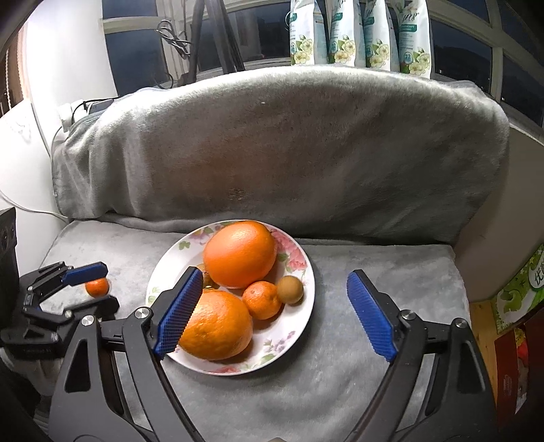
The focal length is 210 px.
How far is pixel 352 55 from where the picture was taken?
0.767 feet

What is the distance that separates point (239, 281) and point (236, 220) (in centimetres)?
8.9

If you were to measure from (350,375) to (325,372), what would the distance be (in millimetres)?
22

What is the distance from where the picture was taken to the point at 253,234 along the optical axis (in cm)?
19.0

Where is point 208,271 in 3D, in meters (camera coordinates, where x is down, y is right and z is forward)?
(0.055, -0.064, 0.192)

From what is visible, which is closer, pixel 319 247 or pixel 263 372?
pixel 263 372

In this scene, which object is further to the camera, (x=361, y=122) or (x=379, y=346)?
(x=361, y=122)

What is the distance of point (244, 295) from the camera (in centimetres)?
17.6

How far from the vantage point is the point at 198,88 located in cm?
16.8

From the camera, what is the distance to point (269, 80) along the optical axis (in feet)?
0.494

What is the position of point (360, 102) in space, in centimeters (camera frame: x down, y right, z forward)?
(-9.1, 7.0, 14.2)

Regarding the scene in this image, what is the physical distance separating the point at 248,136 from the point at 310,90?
0.072 meters

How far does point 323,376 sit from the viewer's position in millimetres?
138

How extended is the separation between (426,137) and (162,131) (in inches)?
10.31

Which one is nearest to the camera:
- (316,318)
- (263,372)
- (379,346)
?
(379,346)

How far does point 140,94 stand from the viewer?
0.202 meters

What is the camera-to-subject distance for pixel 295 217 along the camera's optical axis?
0.798 ft

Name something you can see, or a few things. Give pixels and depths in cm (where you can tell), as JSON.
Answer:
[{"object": "flowered plate", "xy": [295, 326], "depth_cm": 15.8}, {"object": "brownish longan", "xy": [290, 289], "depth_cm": 17.0}, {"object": "grey blanket-covered seat", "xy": [340, 390]}, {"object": "small mandarin", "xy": [261, 299], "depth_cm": 17.1}, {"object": "large orange", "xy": [239, 253], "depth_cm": 18.1}]
